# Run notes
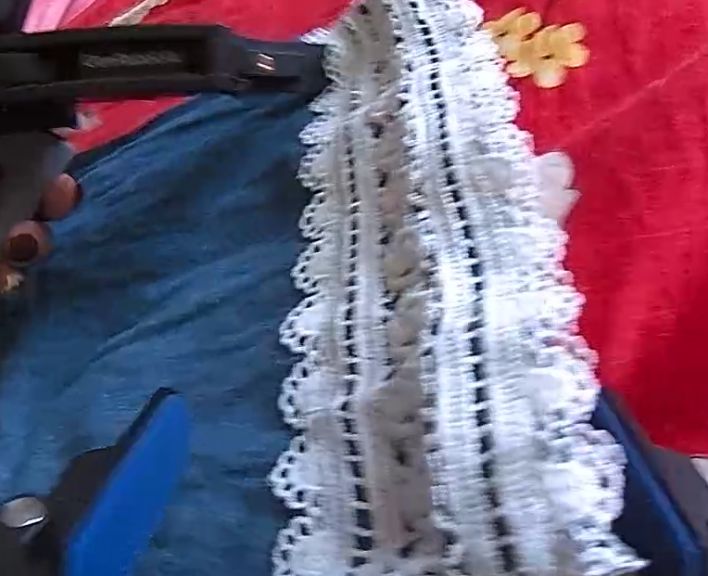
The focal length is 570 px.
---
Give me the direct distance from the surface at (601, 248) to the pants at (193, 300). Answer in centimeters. 11.7 centimetres.
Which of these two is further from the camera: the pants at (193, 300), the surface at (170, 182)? The surface at (170, 182).
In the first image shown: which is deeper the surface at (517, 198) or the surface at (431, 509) The surface at (517, 198).
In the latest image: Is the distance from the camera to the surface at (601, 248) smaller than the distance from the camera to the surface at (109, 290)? Yep.
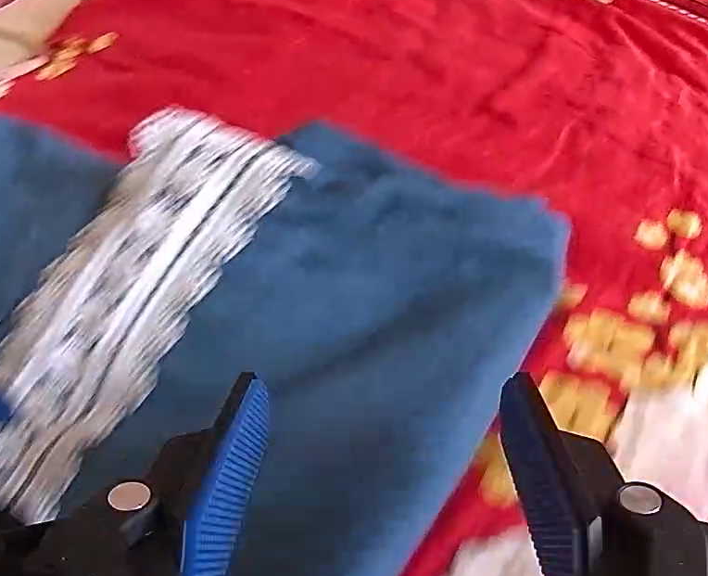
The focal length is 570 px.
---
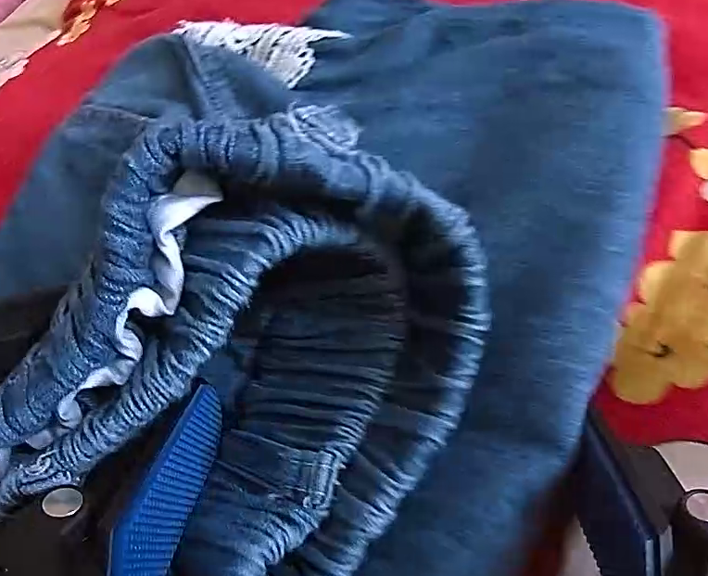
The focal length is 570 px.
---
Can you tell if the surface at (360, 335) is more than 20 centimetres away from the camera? Nope.
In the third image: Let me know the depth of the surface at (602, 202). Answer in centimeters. 11.0 centimetres.
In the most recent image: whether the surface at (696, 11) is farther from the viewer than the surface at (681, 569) Yep.
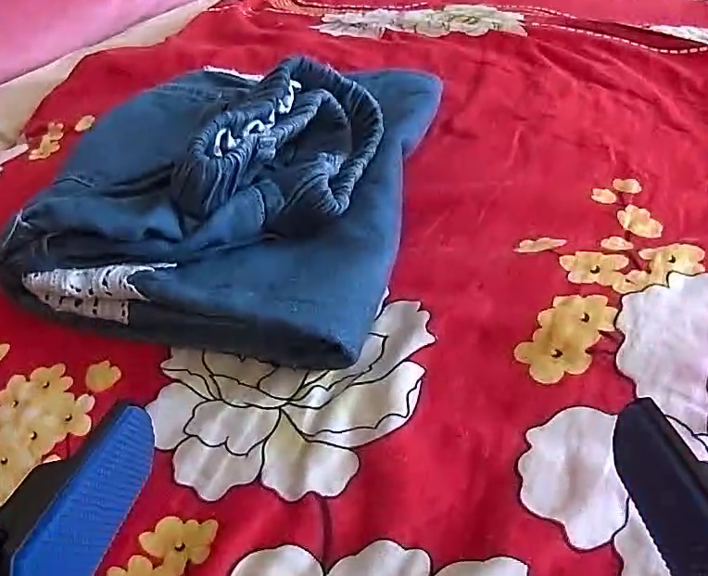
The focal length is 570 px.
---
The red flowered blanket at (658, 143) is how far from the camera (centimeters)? 30.6 centimetres.
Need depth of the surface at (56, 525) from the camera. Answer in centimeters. 7.5 centimetres.
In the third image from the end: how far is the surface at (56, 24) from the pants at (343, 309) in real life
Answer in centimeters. 47.1 centimetres.
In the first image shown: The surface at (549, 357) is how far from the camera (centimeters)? 9.1 centimetres.
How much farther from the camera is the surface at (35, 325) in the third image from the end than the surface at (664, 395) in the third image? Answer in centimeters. 8.8 centimetres.
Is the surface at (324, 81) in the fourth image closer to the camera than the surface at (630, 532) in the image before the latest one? Nope.
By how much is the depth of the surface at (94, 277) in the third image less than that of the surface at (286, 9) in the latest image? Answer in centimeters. 50.3 centimetres.
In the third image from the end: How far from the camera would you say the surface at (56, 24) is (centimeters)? 45.4 centimetres.
